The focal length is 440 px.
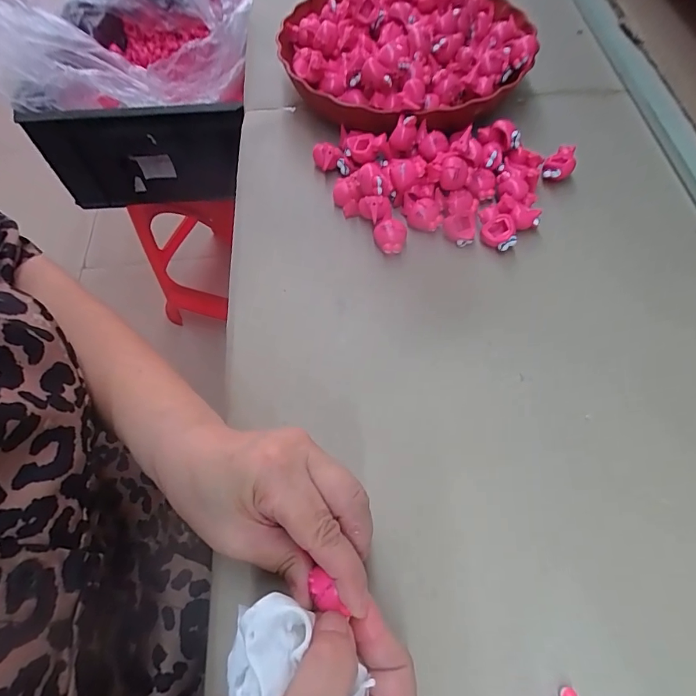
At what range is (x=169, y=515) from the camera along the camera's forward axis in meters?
0.34

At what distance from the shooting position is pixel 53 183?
75.4 cm

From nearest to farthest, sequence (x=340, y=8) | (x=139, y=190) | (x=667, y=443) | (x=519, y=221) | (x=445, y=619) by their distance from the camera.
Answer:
(x=445, y=619)
(x=667, y=443)
(x=519, y=221)
(x=340, y=8)
(x=139, y=190)

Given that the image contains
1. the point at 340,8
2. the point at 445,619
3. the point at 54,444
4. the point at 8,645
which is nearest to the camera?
the point at 8,645

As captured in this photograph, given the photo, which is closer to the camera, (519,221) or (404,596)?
(404,596)

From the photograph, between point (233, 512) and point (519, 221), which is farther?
point (519, 221)

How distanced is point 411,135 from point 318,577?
334 millimetres

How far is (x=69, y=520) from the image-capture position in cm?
19.6

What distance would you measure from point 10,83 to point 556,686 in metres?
0.93

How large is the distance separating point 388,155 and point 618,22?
34.2 centimetres

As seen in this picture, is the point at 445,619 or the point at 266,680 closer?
the point at 266,680

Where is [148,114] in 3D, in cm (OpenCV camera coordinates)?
(-28.3, -33.2, 62.0)

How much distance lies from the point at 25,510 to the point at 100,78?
0.70 m

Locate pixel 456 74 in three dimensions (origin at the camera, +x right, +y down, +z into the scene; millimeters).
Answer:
(95, -241, 383)

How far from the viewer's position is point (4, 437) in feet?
0.56

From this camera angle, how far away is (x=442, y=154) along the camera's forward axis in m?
0.36

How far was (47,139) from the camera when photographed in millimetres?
680

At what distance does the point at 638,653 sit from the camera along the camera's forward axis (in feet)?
0.73

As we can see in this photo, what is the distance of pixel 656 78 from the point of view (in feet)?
1.44

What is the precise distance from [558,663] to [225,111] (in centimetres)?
67.2

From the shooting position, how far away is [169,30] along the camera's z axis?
3.353ft

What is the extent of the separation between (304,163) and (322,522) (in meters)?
0.33

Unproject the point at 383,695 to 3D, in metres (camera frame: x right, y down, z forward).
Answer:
(0.015, 0.148, 0.186)
